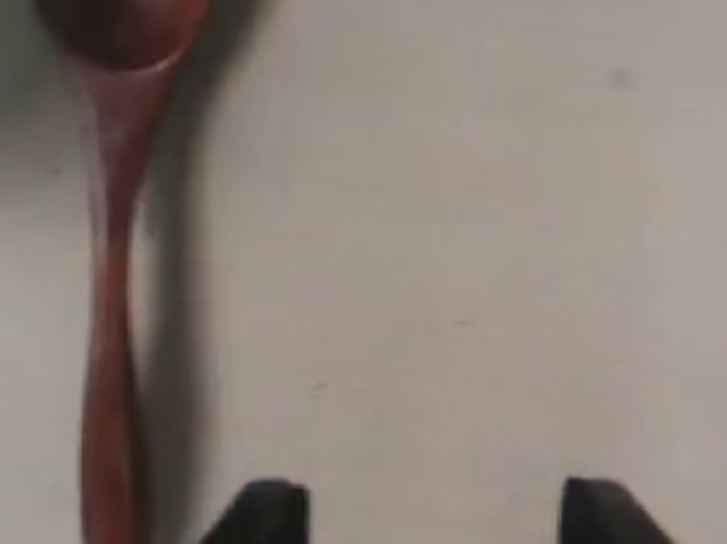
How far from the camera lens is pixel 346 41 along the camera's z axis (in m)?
0.246

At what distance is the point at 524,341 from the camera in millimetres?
258

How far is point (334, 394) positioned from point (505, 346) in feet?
0.134

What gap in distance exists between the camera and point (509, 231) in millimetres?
251

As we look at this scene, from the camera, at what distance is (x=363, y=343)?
265 millimetres

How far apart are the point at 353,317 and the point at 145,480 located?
6.5cm

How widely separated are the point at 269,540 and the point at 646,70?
0.534 ft

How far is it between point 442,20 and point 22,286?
4.48 inches

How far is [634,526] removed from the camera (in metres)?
0.104

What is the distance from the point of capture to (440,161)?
249mm

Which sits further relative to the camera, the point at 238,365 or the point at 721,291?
the point at 238,365

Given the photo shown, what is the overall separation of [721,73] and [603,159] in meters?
0.029

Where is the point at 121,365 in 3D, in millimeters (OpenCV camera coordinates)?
(-53, 21, 268)

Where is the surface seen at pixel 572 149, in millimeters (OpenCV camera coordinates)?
(43, -26, 243)

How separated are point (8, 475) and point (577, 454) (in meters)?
0.136

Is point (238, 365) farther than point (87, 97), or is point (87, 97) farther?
point (238, 365)

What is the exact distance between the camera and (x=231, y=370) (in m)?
0.273

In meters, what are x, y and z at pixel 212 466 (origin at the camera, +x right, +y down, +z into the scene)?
(-0.035, 0.046, 0.282)

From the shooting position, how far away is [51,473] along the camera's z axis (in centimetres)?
29.0

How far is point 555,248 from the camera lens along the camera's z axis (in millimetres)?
250
